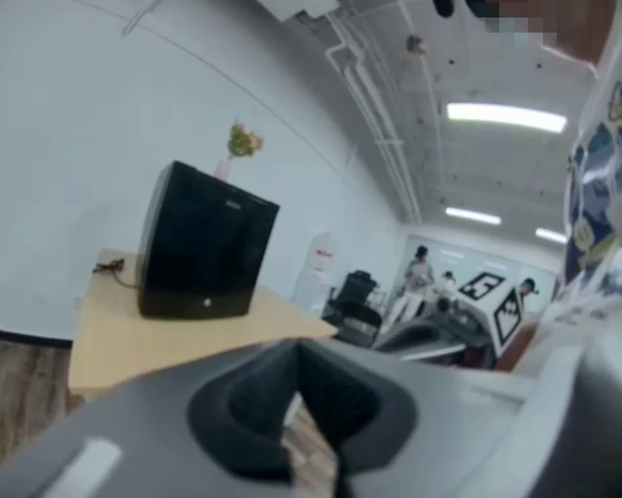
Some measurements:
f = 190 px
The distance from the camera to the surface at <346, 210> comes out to 108.7 inches.
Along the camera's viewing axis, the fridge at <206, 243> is 21.1 inches out.
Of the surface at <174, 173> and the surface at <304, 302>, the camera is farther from the surface at <304, 302>.
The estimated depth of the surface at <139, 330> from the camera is 15.1 inches.
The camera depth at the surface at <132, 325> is 15.0 inches.
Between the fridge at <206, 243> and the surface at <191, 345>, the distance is 12.1 inches.
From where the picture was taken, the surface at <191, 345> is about 17.3 inches away.
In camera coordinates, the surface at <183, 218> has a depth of 18.3 inches.
